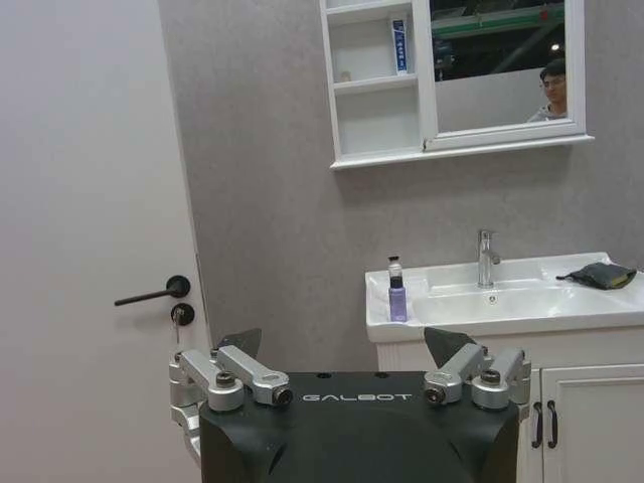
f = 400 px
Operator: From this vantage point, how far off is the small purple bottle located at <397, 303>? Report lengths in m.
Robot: Around 1.033 m.
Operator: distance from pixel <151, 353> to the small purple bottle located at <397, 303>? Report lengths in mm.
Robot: Around 612 mm.
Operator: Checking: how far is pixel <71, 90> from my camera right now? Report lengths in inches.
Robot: Around 32.0 in.
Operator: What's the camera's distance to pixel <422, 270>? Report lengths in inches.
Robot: Around 53.1 in.
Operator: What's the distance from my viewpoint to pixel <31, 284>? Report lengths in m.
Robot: Around 0.865 m.
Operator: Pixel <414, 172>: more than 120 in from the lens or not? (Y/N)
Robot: N.
